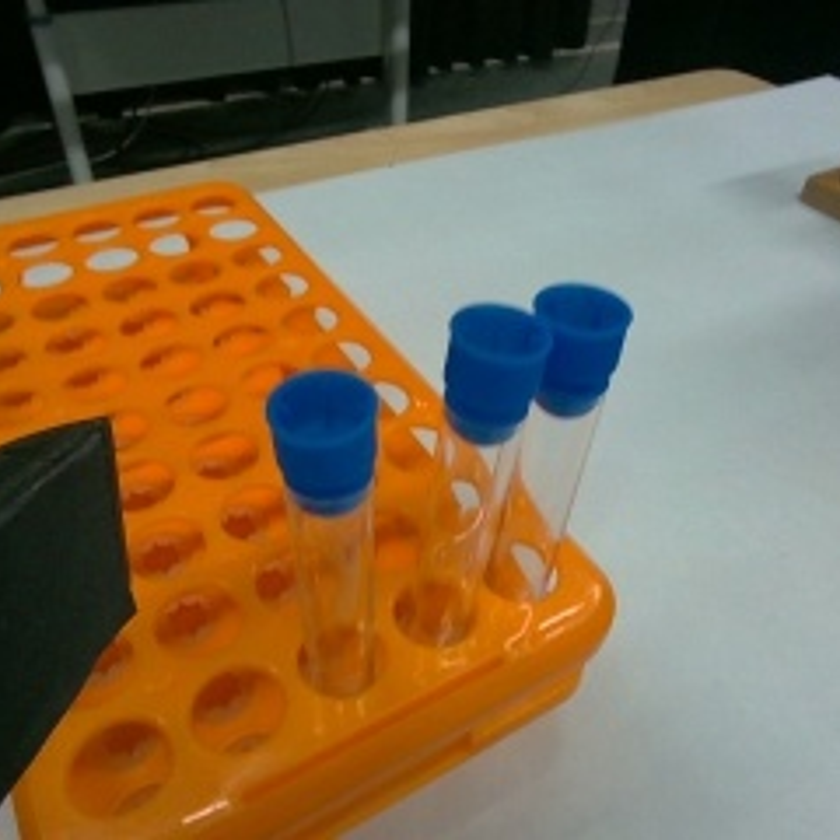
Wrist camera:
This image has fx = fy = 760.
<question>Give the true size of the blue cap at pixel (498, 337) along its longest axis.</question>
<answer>23 mm or so.</answer>
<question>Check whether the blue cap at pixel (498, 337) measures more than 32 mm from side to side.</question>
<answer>No</answer>
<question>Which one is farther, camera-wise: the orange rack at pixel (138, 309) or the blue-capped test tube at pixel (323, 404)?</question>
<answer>The orange rack is deeper.</answer>
